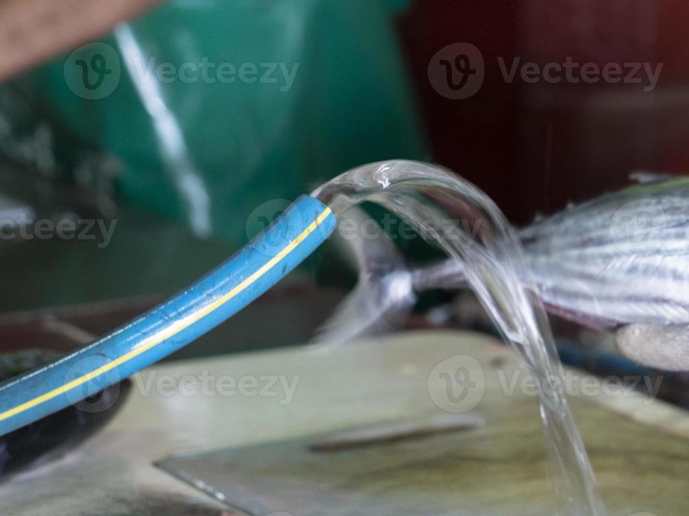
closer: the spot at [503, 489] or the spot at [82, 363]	The spot at [82, 363]
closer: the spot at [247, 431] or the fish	The fish
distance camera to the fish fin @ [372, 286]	1133 mm
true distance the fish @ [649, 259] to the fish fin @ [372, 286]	206 mm
